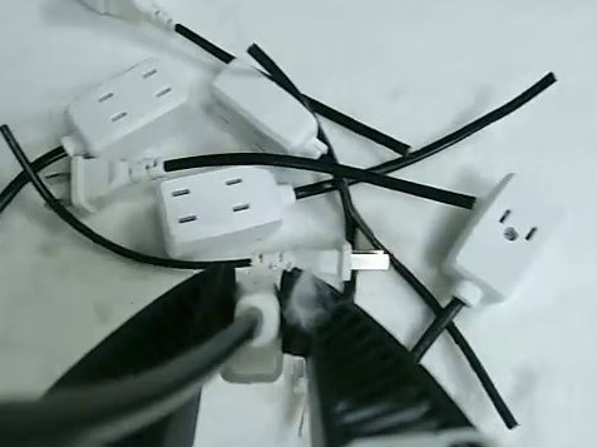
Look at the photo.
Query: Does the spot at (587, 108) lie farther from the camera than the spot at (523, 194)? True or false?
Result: true
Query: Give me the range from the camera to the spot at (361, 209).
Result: It's 24.8 centimeters away.
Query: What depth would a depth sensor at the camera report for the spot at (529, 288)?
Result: It's about 24.0 centimeters away.
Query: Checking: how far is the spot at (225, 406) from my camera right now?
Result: About 21.3 centimeters from the camera.
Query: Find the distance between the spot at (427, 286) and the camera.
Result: Somewhere near 23.6 centimeters.
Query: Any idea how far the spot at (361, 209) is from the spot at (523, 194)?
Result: About 6.6 centimeters apart.
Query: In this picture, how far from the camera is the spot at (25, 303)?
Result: It's 22.2 centimeters away.
